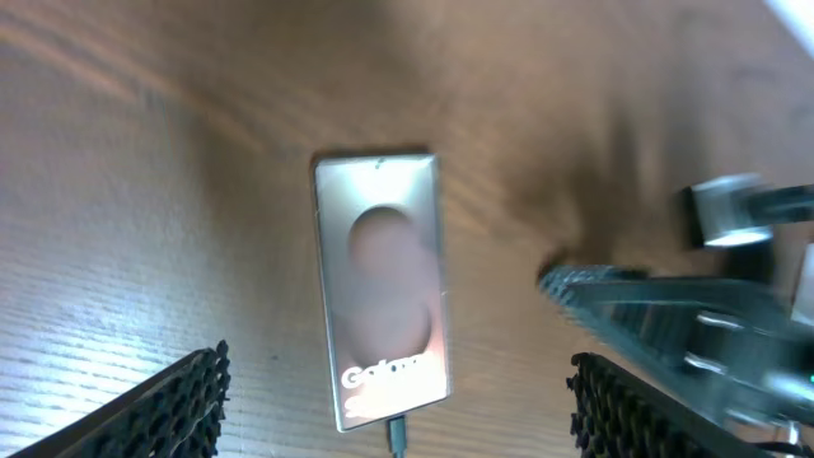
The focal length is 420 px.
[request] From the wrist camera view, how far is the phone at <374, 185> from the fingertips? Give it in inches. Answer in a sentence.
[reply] The phone at <374, 185> is located 6.3 in from the end effector's fingertips.
